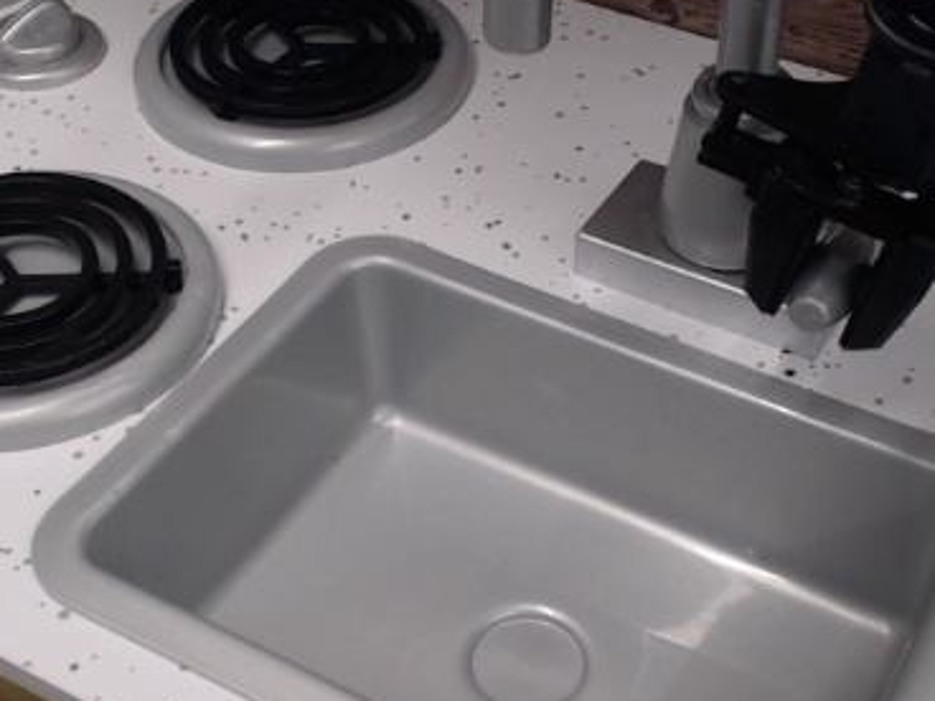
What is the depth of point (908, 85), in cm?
40.1
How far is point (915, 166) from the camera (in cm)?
41.6
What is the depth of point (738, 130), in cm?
45.3
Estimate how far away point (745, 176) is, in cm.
45.3
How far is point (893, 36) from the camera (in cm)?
38.5
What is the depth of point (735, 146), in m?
0.449
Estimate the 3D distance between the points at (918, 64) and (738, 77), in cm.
6.7
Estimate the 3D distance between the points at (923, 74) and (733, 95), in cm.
5.8
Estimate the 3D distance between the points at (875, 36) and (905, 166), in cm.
4.2
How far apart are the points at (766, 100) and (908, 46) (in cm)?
5.8
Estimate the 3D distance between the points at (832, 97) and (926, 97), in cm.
4.3
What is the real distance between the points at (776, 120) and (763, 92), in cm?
1.2
